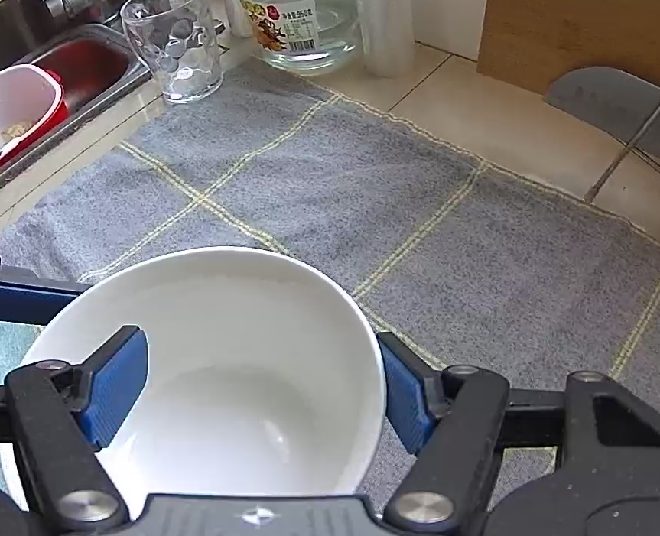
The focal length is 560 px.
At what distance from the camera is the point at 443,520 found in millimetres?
58

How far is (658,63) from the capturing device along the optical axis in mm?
297

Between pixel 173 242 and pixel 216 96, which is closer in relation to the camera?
pixel 173 242

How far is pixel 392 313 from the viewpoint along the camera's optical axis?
1.105 feet

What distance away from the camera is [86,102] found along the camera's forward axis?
55.8 centimetres

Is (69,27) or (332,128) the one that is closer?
(332,128)

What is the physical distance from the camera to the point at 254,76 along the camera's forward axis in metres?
0.507

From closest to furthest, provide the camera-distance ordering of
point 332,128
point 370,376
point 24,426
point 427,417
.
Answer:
point 24,426 < point 427,417 < point 370,376 < point 332,128

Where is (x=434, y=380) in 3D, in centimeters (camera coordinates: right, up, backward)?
(2.0, -2.2, -10.8)

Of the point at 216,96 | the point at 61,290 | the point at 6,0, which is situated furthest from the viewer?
the point at 6,0

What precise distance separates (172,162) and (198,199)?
0.047m

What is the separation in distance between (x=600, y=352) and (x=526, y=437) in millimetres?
242

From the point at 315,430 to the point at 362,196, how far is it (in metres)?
0.261

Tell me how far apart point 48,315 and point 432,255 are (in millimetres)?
249

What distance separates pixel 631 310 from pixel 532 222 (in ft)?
0.294

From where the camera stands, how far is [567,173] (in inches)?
15.16

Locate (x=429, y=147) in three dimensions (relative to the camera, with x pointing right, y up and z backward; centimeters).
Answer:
(7.4, 8.6, -40.5)

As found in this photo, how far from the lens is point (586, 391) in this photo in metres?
0.090

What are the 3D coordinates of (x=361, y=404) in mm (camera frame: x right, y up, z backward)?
(8, -32, -131)

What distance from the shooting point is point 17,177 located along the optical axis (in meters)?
0.468

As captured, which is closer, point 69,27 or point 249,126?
point 249,126

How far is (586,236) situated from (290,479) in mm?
286

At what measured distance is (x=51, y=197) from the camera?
1.399 feet
